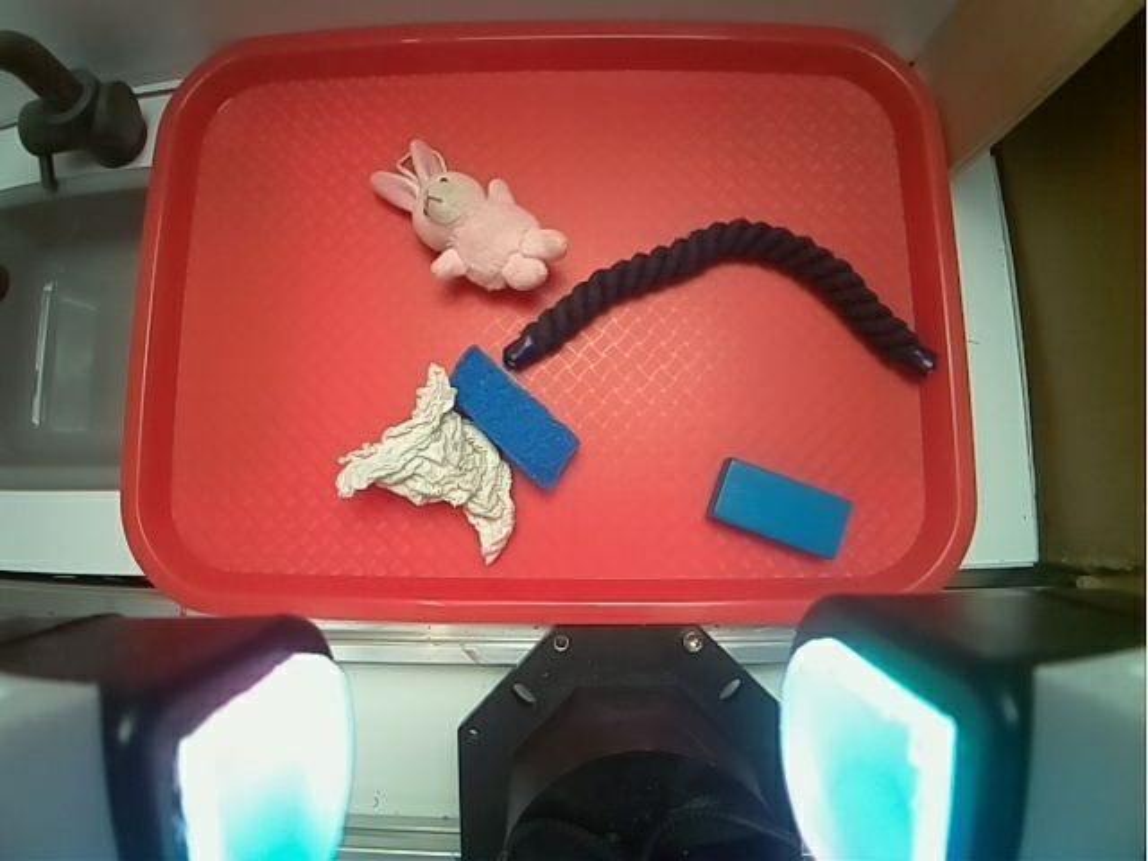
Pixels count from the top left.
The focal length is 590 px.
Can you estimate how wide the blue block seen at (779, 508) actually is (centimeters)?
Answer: 3.1 cm
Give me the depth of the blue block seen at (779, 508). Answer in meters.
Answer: 0.278 m
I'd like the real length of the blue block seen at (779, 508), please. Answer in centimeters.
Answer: 6.7 cm
